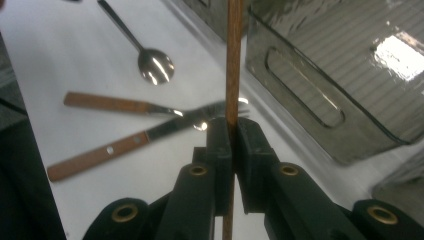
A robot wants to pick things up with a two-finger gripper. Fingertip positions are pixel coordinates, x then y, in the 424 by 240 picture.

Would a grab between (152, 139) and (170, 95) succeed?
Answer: No

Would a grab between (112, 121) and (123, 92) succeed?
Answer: Yes

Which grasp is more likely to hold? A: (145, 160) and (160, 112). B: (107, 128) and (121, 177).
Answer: B

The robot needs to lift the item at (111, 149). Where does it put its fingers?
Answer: [[133, 127], [142, 158]]

